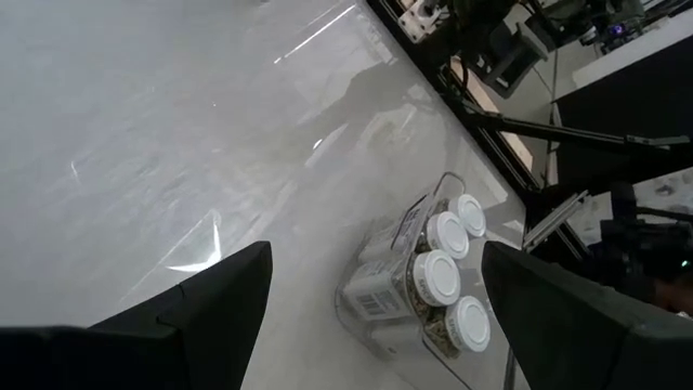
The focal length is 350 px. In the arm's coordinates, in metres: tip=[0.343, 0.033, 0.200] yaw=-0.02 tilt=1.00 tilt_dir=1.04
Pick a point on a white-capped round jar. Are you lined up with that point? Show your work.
White-capped round jar: at (468, 325)
Going straight down, the gripper lands at: (190, 328)
Error right in the picture ≈ 0.185 m
Error up in the picture ≈ 0.006 m
Picture right, in the arm's axes = (cos(yaw), sin(yaw)) = (cos(-0.02), sin(-0.02)) = (1.000, -0.020)
Picture up, in the arm's axes = (-sin(yaw), cos(yaw)) = (0.020, 1.000)
Move = error right × picture right + error up × picture up = 0.185 × (1.000, -0.020) + 0.006 × (0.020, 1.000) = (0.185, 0.002) m
Goal = tip + move = (0.343, 0.033) + (0.185, 0.002) = (0.528, 0.035) m
Distance to move = √(0.185² + 0.002²) = 0.185 m
Lined up (within 0.02 m)? 0.185 ≥ 0.02, so no
